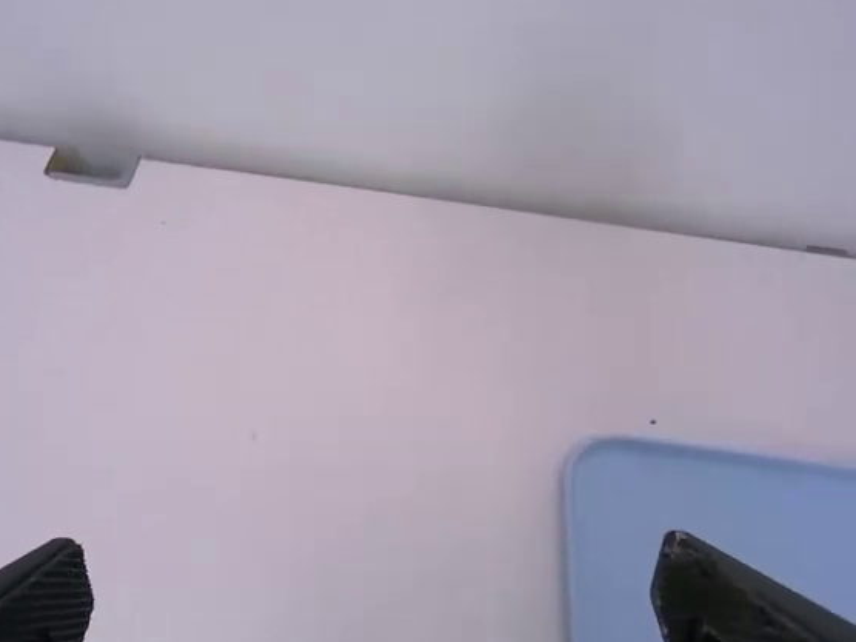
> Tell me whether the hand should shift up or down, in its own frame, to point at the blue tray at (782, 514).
down
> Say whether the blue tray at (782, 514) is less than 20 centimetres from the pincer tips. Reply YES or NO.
NO
